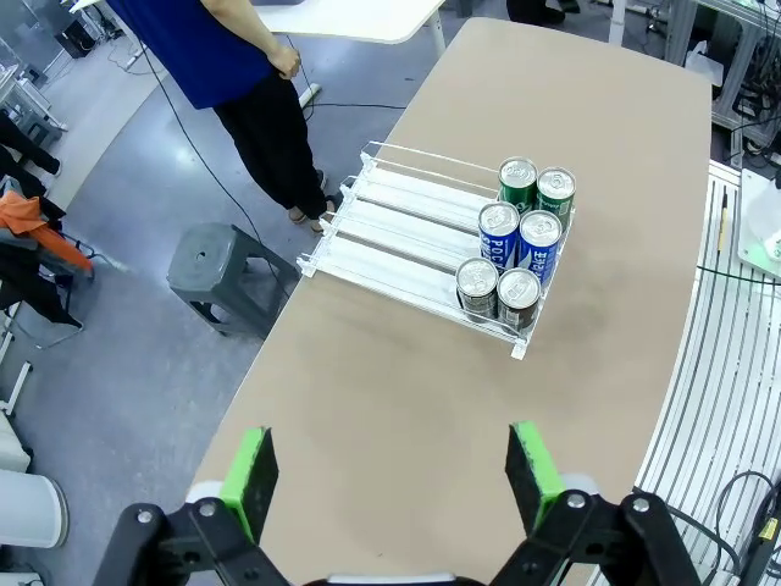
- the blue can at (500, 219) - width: 4.8 cm
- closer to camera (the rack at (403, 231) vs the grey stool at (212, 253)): The rack
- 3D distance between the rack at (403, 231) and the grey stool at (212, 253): 90.9 cm
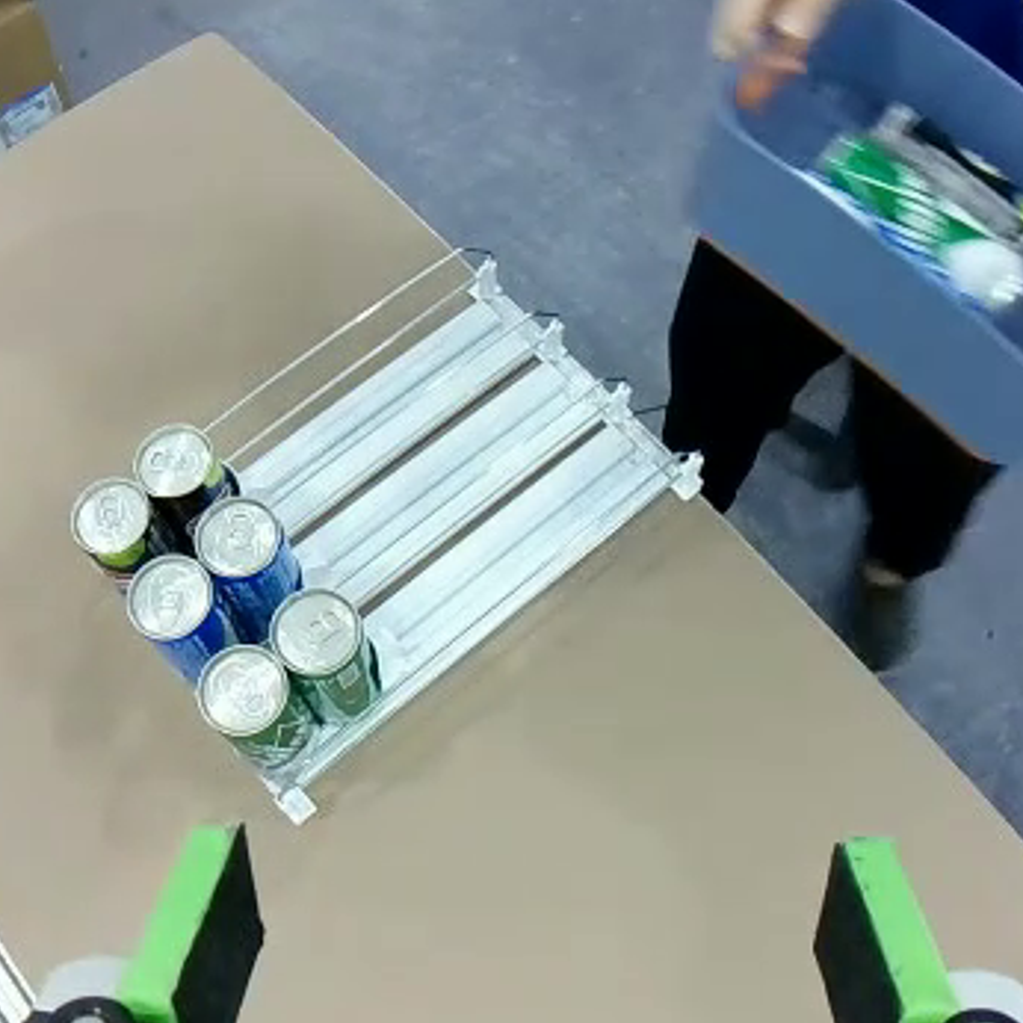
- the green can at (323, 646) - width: 4.6 cm
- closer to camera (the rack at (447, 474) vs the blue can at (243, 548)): The blue can
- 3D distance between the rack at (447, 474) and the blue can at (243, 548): 21.0 cm
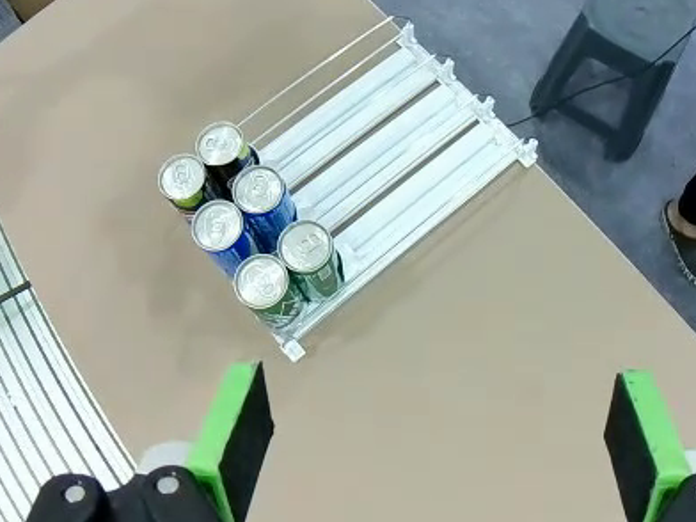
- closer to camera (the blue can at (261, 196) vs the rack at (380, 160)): The blue can
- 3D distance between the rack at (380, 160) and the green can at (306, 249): 21.5 cm
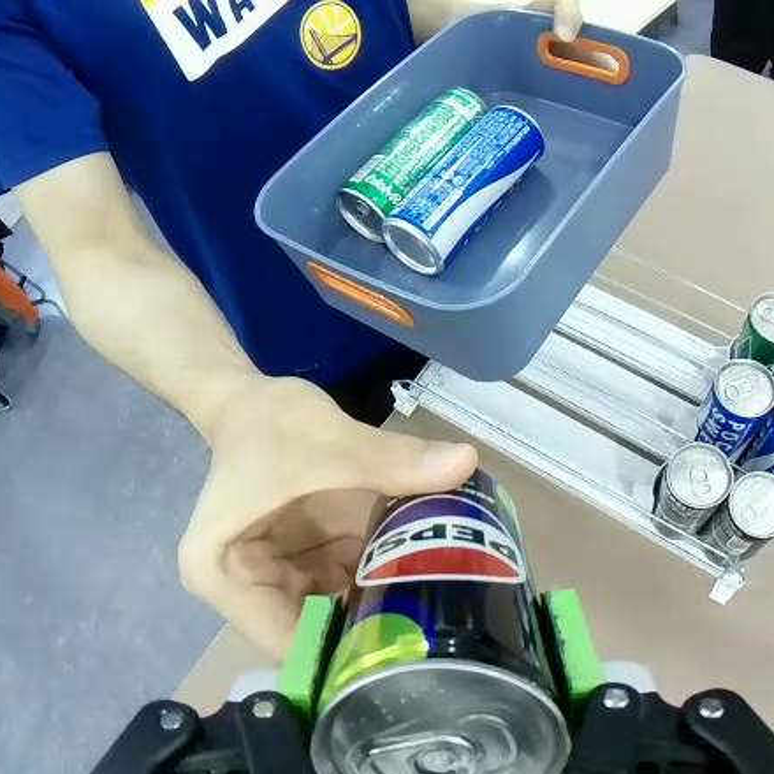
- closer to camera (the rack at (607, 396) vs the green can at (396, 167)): The green can
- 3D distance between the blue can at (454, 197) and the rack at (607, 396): 29.4 cm
